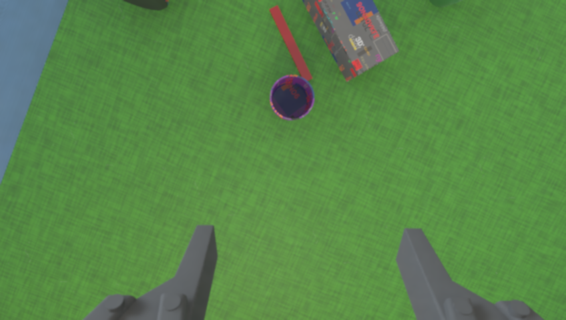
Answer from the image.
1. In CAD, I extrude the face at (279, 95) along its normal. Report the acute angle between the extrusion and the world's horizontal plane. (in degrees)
90°
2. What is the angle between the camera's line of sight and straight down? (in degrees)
6°
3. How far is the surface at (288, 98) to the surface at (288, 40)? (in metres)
0.07 m
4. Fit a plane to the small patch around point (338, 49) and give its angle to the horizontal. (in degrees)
90°
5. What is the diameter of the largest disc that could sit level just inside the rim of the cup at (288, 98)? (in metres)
0.04 m
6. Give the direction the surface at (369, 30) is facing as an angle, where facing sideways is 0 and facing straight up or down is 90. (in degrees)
90°
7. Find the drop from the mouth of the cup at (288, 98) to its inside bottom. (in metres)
0.05 m
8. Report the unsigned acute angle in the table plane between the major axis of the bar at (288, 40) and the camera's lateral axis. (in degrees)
64°
